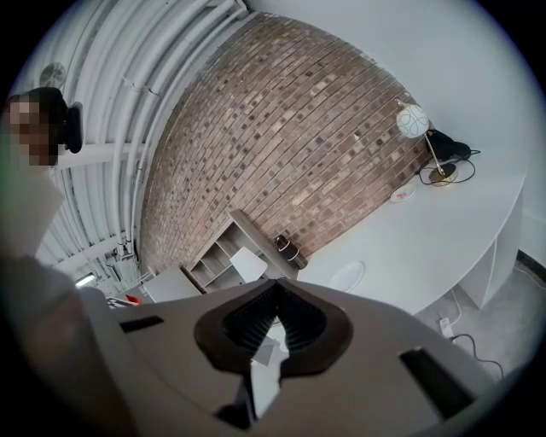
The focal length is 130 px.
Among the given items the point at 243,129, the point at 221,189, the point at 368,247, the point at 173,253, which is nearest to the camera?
the point at 368,247

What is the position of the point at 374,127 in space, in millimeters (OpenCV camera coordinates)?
(530, -482, 524)

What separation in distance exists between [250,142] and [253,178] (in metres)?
0.235

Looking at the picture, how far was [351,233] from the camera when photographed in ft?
2.209

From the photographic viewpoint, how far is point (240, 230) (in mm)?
923

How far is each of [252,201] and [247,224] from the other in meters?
0.156

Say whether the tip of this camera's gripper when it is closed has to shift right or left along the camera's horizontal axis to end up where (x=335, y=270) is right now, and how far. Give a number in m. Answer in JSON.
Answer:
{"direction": "right", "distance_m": 0.273}

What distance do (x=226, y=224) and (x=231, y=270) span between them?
1.533ft

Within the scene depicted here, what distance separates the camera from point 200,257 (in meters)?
0.954

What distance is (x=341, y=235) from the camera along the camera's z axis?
0.730 metres

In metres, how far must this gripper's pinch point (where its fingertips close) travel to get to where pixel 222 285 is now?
1.287

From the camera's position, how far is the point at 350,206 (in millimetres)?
683

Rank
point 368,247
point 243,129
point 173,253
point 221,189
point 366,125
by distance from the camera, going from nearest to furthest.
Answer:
1. point 368,247
2. point 366,125
3. point 243,129
4. point 221,189
5. point 173,253

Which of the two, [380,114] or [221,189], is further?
[221,189]

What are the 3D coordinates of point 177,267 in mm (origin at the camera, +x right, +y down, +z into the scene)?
(-1228, 637, 1296)

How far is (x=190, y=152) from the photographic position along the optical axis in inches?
34.84

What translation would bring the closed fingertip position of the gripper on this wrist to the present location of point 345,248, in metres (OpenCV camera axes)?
(0.354, 0.115, 0.499)

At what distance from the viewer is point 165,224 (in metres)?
1.253

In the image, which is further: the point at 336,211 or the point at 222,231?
the point at 222,231

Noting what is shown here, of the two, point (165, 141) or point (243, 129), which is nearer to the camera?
point (243, 129)

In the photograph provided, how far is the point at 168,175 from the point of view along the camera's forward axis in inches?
40.53

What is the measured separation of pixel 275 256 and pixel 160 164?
146.6 centimetres

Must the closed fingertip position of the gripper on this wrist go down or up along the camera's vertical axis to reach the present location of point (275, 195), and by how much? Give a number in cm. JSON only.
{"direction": "up", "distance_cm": 18.2}

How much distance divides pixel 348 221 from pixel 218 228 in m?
0.946

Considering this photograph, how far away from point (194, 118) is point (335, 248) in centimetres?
140.0

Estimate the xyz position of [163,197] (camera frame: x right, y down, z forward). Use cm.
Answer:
(-123.9, -19.9, 113.8)

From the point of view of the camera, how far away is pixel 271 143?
70.8cm
